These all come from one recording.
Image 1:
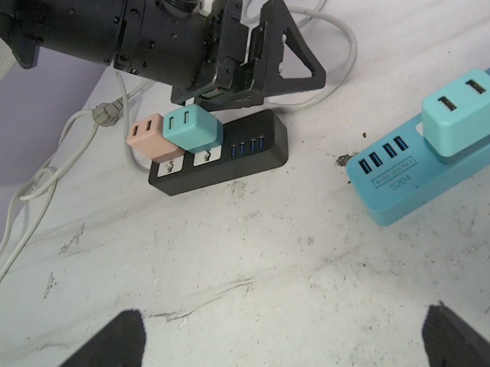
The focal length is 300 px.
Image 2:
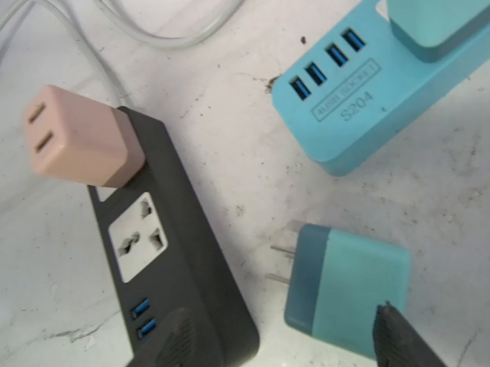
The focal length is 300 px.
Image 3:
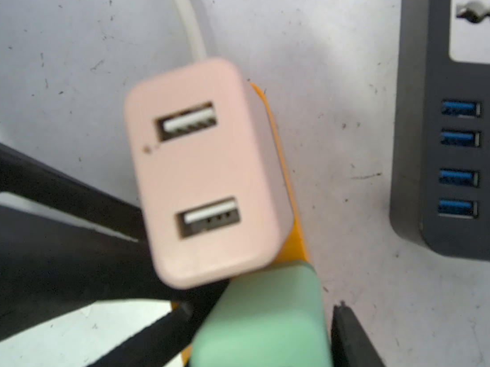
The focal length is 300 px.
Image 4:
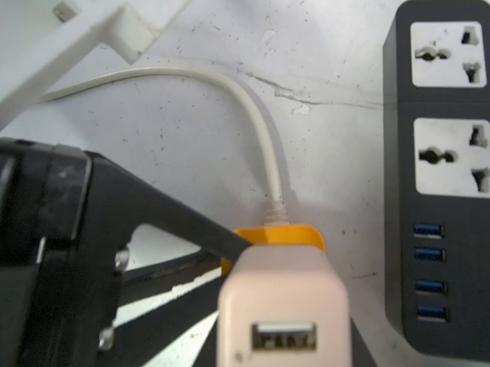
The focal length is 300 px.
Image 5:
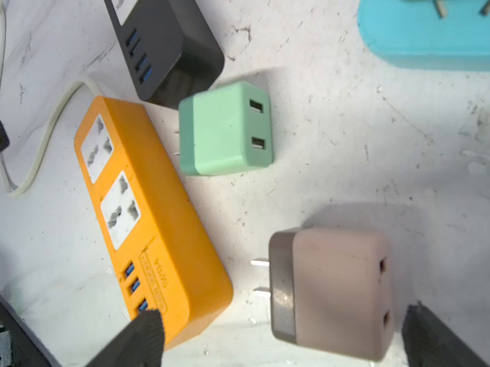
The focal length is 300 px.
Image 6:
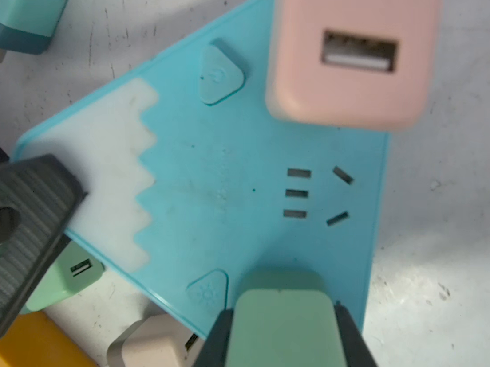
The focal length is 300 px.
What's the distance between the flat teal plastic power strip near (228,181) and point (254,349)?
0.046 m or so.
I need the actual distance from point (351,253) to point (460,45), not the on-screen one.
It comes to 0.084 m.
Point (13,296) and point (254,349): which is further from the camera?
point (13,296)
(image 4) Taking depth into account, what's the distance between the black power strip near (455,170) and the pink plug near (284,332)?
Around 0.114 m, point to point.
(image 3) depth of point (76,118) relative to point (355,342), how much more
I'd say 0.075 m.
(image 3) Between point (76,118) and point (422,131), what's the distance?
Close to 0.149 m.
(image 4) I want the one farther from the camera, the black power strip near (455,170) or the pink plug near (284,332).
The black power strip.
